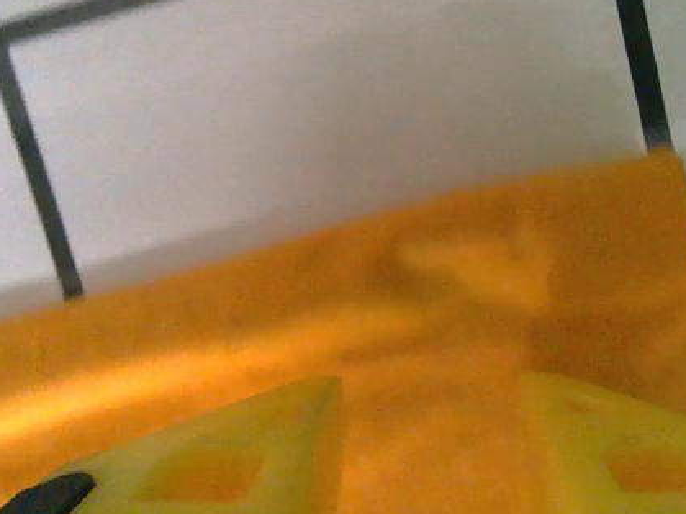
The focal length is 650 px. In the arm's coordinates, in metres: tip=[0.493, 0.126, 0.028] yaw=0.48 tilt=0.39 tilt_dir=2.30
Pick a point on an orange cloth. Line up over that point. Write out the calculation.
Orange cloth: at (570, 272)
Spot straight below the gripper: (435, 378)
Gap right in the picture ≈ 0.021 m
Gap up in the picture ≈ 0.017 m
Picture right, in the arm's axes = (cos(yaw), sin(yaw)) = (cos(0.48), sin(0.48)) = (0.887, 0.462)
Picture up, in the arm's axes = (-sin(yaw), cos(yaw)) = (-0.462, 0.887)
Move = gap right × picture right + gap up × picture up = 0.021 × (0.887, 0.462) + 0.017 × (-0.462, 0.887) = (0.011, 0.025) m
Target = tip + move = (0.493, 0.126) + (0.011, 0.025) = (0.504, 0.151) m
Distance to move = √(0.011² + 0.025²) = 0.027 m
Lined up before moving (within 0.02 m)? 0.027 ≥ 0.02, so no
